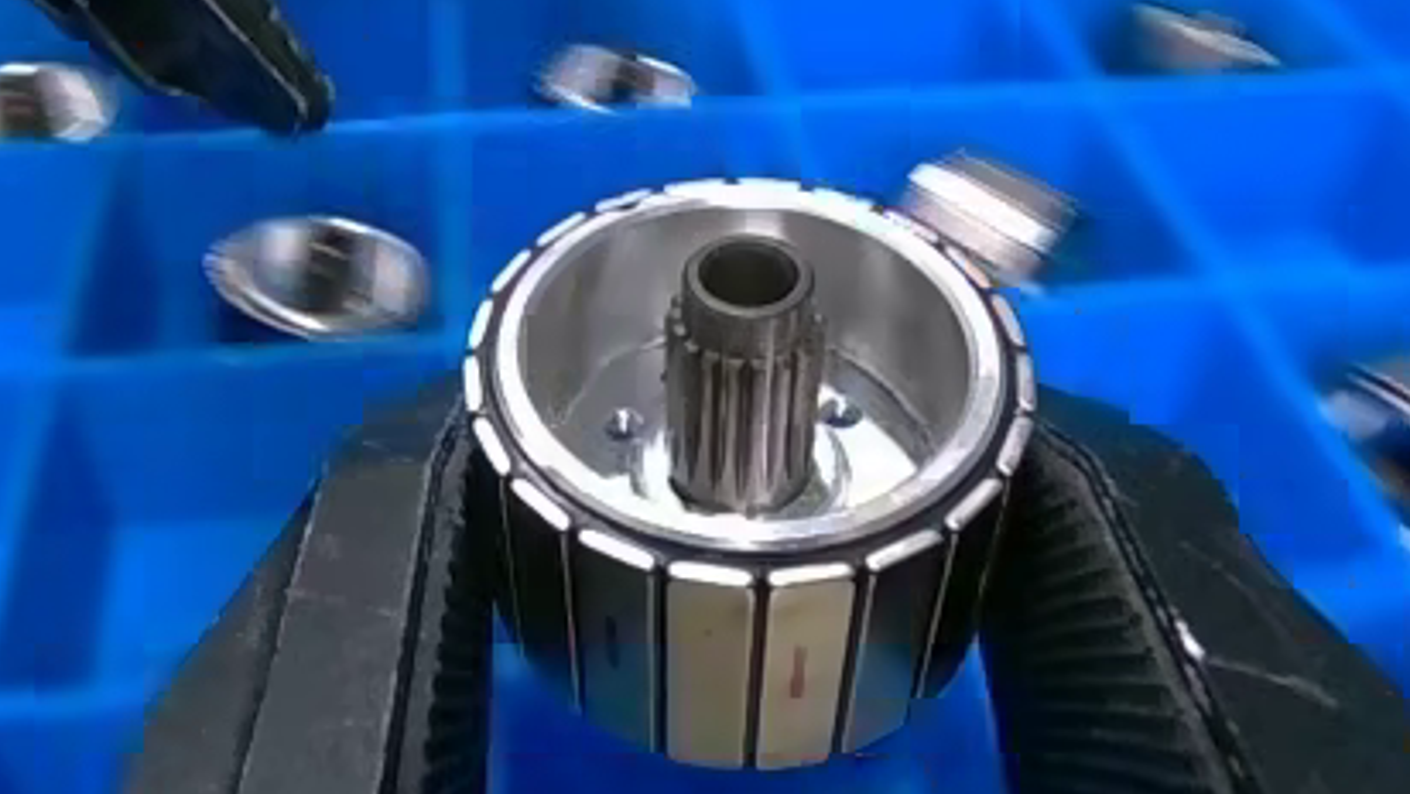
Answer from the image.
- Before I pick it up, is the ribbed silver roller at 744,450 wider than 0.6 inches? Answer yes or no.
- yes
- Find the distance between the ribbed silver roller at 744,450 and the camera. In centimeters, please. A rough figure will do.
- 8 centimeters
